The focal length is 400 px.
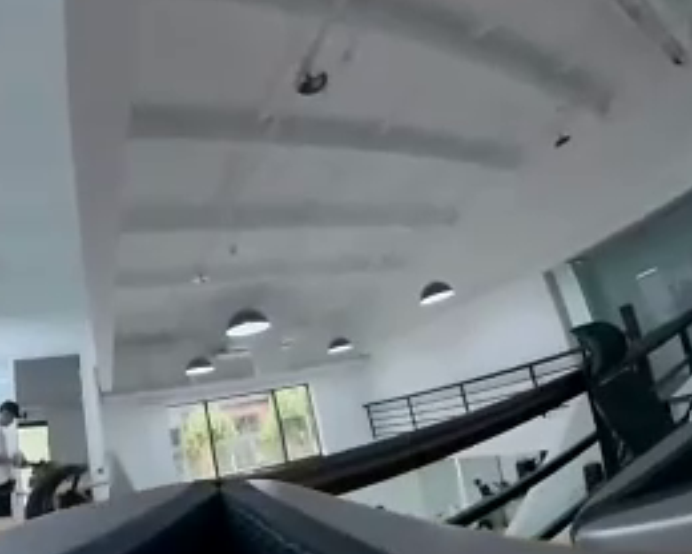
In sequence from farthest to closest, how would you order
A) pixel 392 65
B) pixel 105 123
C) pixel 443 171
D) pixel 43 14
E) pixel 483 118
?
pixel 443 171, pixel 483 118, pixel 392 65, pixel 43 14, pixel 105 123

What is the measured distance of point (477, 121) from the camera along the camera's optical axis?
4967 millimetres

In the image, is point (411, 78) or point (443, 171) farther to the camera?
point (443, 171)

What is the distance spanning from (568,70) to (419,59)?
2076 mm

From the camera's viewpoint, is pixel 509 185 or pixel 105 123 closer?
pixel 105 123

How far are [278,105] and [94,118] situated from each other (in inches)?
110.03

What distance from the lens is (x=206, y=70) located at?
3.00 m

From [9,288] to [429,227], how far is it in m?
6.83

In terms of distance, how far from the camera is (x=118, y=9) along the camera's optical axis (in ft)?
2.76

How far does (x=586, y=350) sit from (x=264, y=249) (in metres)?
5.25

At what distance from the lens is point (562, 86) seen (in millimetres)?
4604

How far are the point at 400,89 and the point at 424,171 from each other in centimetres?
180.9

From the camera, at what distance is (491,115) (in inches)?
194.94

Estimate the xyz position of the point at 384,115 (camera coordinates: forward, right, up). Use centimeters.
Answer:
(436.5, 46.9, 173.8)

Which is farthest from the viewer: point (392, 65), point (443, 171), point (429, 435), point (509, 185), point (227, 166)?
point (509, 185)

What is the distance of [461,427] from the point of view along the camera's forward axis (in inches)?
39.76

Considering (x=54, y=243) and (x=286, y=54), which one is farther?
(x=54, y=243)

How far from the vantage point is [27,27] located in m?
1.92

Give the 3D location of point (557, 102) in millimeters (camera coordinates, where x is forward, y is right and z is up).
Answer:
(4958, 2753, 2147)

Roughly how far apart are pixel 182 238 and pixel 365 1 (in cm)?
368.8

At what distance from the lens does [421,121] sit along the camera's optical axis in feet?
15.27

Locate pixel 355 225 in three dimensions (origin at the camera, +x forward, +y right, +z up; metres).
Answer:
(6.158, 0.151, 0.777)

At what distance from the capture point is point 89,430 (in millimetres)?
4345
